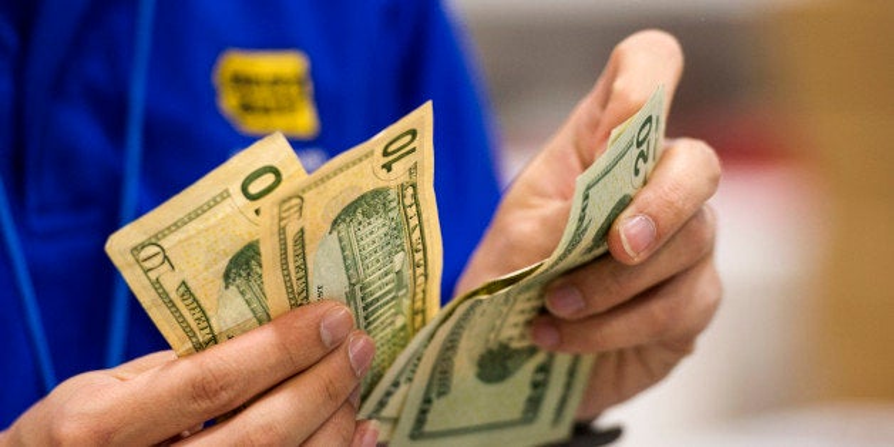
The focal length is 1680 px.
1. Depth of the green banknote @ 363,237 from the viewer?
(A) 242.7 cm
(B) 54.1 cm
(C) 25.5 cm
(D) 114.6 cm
(B) 54.1 cm
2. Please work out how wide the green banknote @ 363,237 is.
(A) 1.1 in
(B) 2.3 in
(B) 2.3 in
